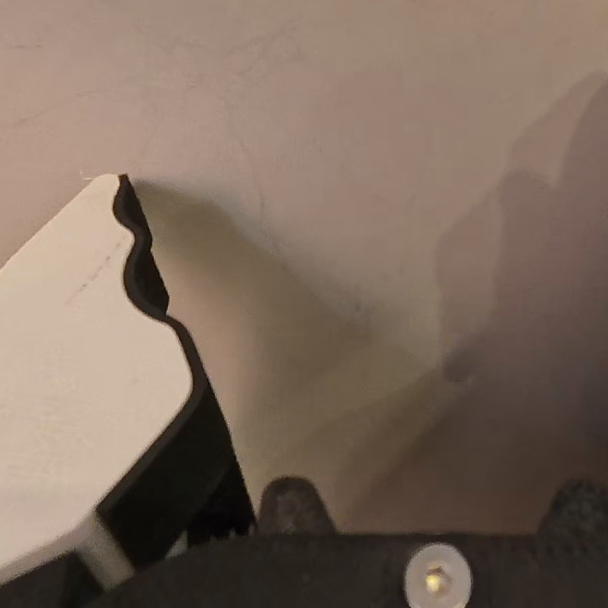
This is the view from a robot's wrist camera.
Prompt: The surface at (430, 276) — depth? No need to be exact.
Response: roughly 13 cm

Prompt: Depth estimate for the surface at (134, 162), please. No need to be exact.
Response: roughly 14 cm

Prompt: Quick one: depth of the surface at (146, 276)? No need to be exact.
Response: roughly 10 cm

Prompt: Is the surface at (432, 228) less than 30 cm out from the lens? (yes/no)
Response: yes

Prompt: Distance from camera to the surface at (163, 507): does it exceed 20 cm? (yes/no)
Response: no

